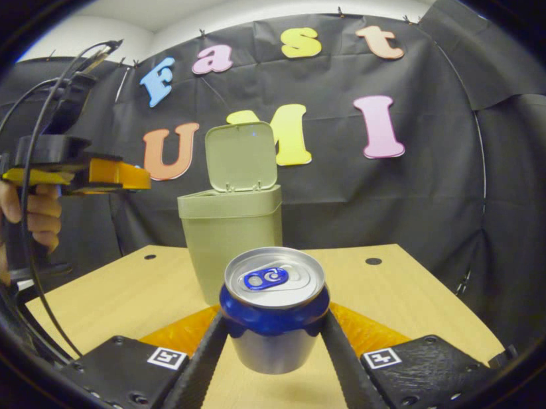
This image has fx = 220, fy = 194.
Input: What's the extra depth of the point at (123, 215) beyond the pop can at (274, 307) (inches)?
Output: Roughly 32.6 in.
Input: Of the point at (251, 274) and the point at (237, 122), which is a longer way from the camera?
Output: The point at (237, 122).
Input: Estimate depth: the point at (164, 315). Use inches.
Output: Roughly 14.9 in.
